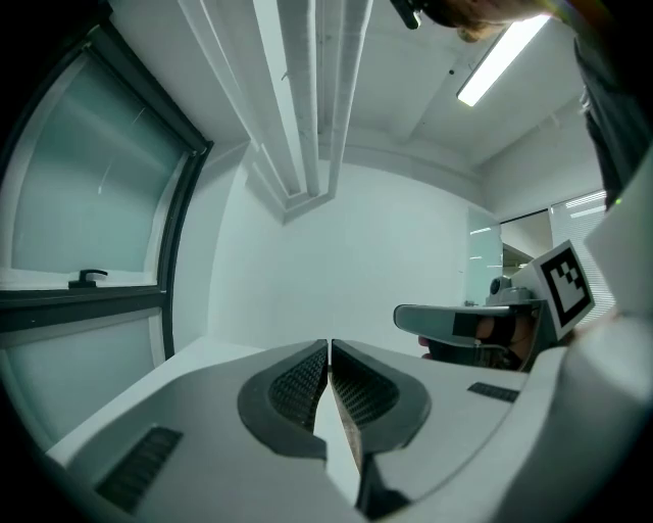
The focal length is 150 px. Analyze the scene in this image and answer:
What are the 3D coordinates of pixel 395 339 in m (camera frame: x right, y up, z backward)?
(0.736, -0.843, -1.495)

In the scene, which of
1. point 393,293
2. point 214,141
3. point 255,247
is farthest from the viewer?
point 393,293

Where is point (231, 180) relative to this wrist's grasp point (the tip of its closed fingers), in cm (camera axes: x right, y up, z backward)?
(-47.6, 45.2, -51.4)

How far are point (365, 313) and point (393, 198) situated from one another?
1.310 metres

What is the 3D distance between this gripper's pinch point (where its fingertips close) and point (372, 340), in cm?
165.0

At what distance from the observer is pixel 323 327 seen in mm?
1484

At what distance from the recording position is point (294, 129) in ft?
2.721

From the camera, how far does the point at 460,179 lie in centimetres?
171.1

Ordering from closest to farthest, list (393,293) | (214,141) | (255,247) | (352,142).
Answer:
(214,141), (255,247), (393,293), (352,142)

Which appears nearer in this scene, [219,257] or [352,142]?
[219,257]

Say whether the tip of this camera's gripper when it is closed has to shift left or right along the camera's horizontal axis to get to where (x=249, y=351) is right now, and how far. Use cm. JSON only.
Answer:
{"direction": "left", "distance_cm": 34.5}

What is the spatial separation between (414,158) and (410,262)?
4.800 ft

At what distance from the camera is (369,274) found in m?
1.539

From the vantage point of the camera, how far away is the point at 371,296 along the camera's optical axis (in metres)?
1.522

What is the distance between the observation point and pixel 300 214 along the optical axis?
5.178ft

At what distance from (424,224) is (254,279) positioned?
1.855 meters

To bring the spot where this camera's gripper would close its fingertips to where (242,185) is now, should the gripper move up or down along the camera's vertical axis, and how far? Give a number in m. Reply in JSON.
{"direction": "up", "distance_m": 0.458}

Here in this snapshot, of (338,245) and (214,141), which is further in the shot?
(338,245)

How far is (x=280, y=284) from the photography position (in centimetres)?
150.7

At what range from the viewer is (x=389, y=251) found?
1.563 meters

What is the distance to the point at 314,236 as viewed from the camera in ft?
5.110

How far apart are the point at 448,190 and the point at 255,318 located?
271.4cm

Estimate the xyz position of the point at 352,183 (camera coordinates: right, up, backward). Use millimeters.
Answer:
(282, 897, -1624)

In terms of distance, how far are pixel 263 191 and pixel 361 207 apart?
3.330 feet

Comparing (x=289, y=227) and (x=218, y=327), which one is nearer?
(x=218, y=327)

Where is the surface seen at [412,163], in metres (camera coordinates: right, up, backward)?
(1.143, 1.324, -1.710)

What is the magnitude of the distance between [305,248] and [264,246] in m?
0.447
